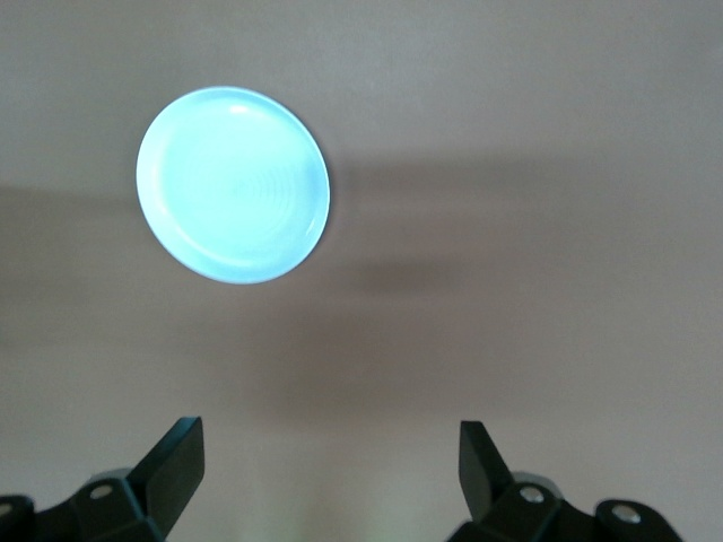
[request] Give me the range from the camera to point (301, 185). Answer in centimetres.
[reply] 42.4 cm
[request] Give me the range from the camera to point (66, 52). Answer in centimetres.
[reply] 39.6 cm
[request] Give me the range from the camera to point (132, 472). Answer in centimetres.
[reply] 11.5 cm
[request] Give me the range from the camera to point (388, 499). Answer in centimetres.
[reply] 56.5 cm
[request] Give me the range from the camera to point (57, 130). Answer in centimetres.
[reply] 42.1 cm
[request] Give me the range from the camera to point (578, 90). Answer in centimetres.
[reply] 38.6 cm
